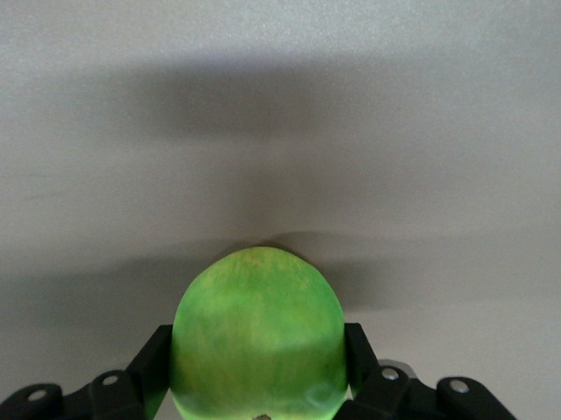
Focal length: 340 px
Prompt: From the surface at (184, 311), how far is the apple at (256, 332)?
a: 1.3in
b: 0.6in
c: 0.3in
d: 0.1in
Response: a: 1.3in

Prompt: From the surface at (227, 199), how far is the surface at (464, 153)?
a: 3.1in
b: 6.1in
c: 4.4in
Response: c: 4.4in

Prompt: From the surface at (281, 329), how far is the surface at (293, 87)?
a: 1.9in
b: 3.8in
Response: b: 3.8in

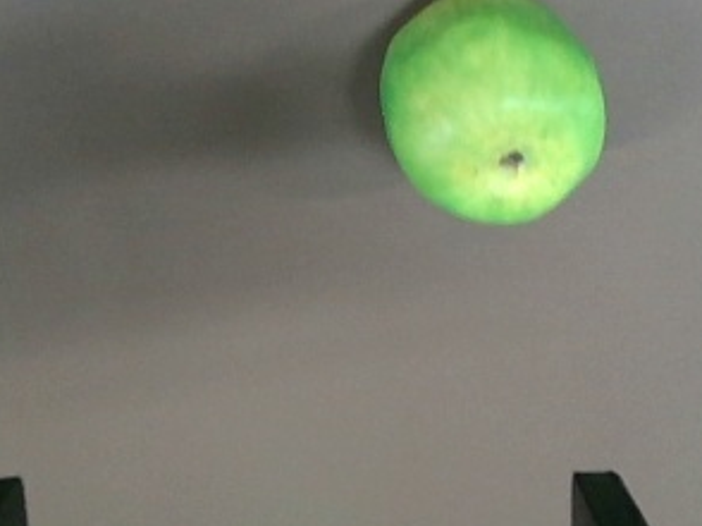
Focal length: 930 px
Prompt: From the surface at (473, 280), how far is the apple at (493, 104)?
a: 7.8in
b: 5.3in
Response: b: 5.3in

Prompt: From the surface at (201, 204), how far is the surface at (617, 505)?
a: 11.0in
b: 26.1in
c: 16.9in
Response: a: 11.0in

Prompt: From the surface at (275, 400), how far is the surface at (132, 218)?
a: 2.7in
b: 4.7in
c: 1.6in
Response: b: 4.7in

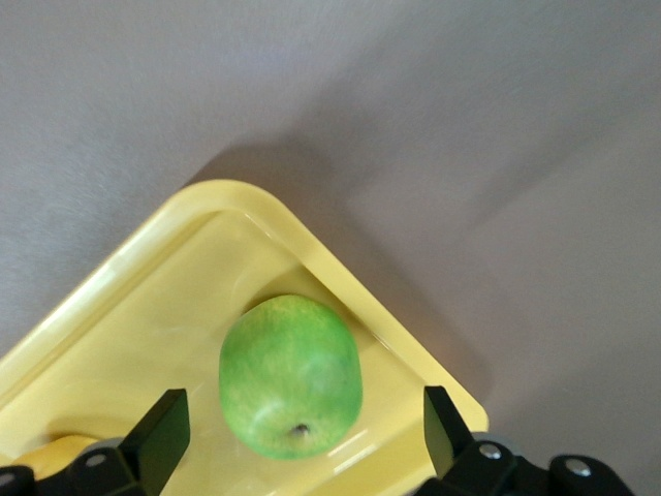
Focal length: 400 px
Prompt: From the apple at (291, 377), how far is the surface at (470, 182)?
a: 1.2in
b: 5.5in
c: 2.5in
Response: b: 5.5in

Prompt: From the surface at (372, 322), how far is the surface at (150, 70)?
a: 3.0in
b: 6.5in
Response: b: 6.5in

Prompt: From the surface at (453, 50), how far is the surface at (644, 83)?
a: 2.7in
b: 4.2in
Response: b: 4.2in

